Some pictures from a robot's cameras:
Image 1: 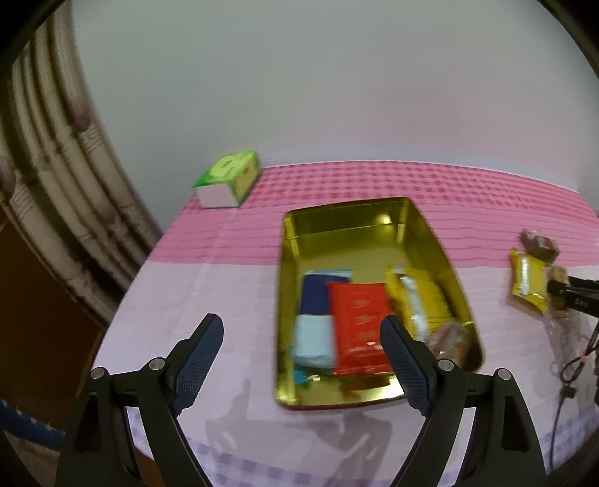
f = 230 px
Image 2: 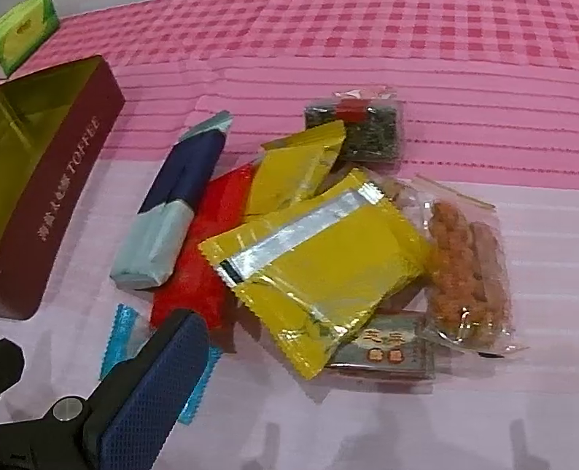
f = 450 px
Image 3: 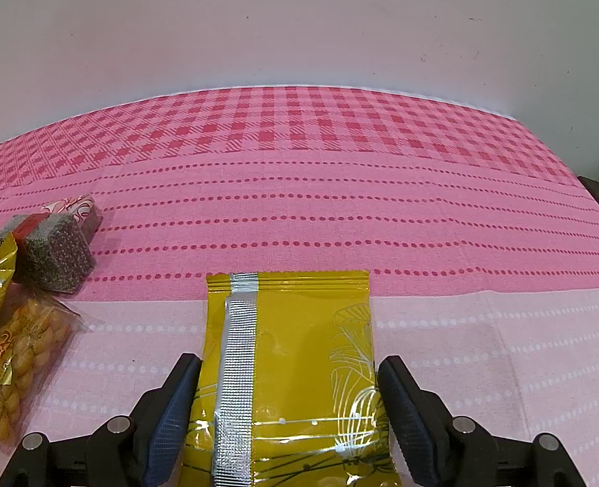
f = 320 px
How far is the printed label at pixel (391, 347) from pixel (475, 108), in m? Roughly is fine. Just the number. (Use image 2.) 0.19
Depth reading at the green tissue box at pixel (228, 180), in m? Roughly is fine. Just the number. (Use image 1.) 0.39
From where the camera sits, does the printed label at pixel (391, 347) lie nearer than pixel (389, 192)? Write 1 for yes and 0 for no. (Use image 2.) 1
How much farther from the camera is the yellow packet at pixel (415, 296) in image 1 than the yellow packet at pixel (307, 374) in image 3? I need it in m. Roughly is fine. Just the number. 0.10
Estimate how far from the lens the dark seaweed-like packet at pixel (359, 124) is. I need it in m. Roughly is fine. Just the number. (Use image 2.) 0.26
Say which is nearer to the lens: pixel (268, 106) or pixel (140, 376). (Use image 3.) pixel (140, 376)
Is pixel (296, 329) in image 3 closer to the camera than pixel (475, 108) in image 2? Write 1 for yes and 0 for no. 1
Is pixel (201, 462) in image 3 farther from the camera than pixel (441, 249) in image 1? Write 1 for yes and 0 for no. 0
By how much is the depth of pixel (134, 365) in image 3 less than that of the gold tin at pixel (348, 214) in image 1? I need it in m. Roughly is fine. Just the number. 0.19
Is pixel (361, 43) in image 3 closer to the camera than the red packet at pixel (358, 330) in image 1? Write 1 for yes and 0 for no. 0
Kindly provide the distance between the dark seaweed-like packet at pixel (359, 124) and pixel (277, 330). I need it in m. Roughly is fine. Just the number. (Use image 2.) 0.14
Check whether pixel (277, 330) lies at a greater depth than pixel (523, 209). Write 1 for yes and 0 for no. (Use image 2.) 0
